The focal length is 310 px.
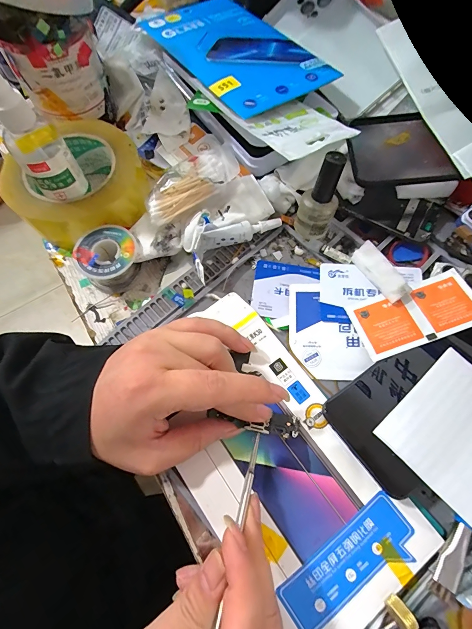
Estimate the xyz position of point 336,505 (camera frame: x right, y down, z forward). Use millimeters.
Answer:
(69, 132, 214)

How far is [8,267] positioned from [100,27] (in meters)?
1.026

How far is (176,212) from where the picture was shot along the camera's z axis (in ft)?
0.935

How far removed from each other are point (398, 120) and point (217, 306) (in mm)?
250

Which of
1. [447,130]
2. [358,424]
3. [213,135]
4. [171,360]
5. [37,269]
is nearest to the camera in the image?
[171,360]

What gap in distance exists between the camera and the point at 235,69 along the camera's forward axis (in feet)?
0.972

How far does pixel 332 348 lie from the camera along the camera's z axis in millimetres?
257

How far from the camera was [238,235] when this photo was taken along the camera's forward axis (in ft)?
0.918

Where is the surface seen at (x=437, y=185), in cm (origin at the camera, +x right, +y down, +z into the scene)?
(18.5, -11.8, 28.2)

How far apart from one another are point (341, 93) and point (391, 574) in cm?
39.9

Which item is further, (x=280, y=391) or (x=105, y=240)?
(x=105, y=240)

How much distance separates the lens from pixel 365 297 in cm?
26.2

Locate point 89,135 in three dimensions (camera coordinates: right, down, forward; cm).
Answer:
(-14.2, -17.3, 29.8)

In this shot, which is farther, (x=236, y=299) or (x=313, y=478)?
(x=236, y=299)

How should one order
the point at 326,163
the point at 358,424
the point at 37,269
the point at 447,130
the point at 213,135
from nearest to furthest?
the point at 358,424, the point at 326,163, the point at 447,130, the point at 213,135, the point at 37,269

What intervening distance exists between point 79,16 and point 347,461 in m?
0.443

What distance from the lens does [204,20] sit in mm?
343

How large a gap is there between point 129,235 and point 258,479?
0.737 ft

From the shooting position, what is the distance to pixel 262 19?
348 millimetres

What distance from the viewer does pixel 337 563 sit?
20.1 centimetres

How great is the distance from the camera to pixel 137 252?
0.890 ft

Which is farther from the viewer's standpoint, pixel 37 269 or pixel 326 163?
pixel 37 269

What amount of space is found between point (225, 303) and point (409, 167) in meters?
0.213
